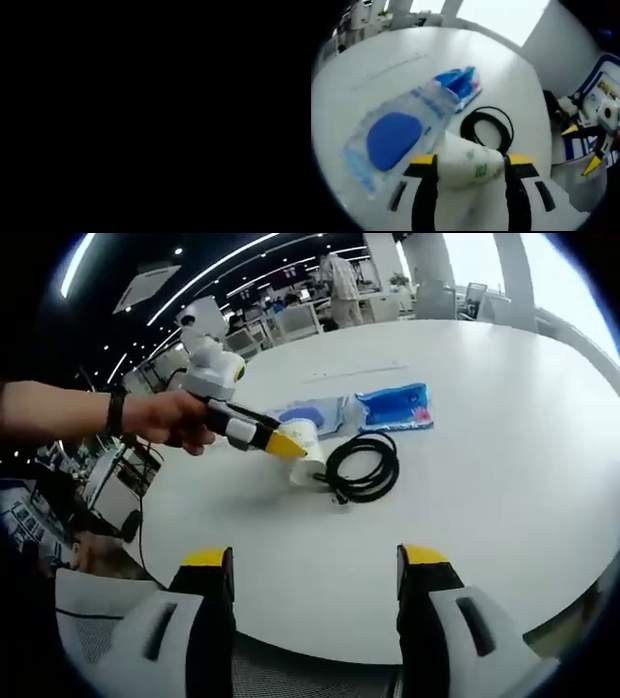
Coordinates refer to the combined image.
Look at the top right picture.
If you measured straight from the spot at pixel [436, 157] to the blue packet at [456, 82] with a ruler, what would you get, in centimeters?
16 cm
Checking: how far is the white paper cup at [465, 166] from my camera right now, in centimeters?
10 cm
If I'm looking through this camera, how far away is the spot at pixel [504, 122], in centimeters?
25 cm
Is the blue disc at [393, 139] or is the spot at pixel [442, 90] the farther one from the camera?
The spot at pixel [442, 90]
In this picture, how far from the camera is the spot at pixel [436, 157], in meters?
0.09 m
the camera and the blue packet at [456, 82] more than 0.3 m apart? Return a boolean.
False
